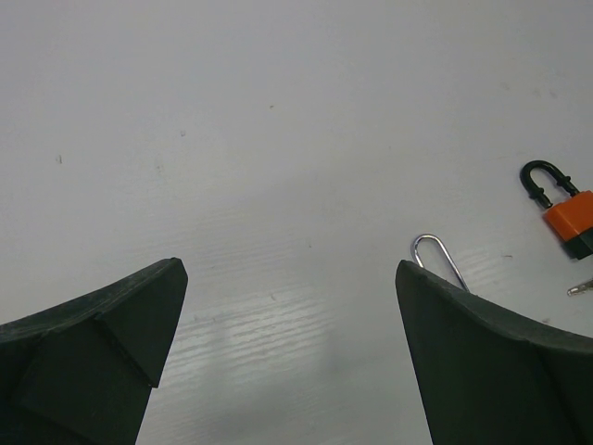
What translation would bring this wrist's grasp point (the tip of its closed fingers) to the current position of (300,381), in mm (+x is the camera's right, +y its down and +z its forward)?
(5, 82, 79)

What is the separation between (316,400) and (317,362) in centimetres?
2.3

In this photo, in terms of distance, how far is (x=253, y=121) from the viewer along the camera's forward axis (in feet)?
0.98

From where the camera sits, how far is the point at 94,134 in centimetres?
28.2

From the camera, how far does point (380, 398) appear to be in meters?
0.23

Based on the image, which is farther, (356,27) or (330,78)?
(356,27)

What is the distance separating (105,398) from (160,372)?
37mm

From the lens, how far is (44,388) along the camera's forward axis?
71 millimetres

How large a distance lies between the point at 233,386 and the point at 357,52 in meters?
0.30

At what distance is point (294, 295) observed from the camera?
0.816 feet

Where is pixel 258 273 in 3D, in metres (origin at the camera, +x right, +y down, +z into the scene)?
(-0.029, 0.032, 0.252)

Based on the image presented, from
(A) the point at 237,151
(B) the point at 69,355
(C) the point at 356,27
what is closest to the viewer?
(B) the point at 69,355

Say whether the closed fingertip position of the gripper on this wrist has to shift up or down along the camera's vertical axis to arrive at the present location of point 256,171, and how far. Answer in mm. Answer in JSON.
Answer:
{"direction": "up", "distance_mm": 59}

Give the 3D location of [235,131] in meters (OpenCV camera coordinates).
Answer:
(-0.052, -0.077, 0.294)

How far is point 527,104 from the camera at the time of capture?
332mm

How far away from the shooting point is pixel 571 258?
0.908 feet

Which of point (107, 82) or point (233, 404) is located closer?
point (233, 404)

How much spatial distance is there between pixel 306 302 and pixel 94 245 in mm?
152

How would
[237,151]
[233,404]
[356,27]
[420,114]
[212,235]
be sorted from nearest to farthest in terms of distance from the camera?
[233,404]
[212,235]
[237,151]
[420,114]
[356,27]

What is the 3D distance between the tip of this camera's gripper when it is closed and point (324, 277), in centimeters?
10.9

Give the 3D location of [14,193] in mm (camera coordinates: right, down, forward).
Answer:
(-207, -24, 259)

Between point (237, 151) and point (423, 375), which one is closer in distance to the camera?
point (423, 375)

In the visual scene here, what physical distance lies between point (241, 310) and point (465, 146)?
0.23 m

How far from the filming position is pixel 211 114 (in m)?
0.30

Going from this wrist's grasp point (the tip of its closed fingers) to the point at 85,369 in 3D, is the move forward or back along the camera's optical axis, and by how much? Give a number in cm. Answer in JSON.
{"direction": "back", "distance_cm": 6.6}

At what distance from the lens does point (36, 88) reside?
0.29m

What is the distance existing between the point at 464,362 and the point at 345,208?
195 millimetres
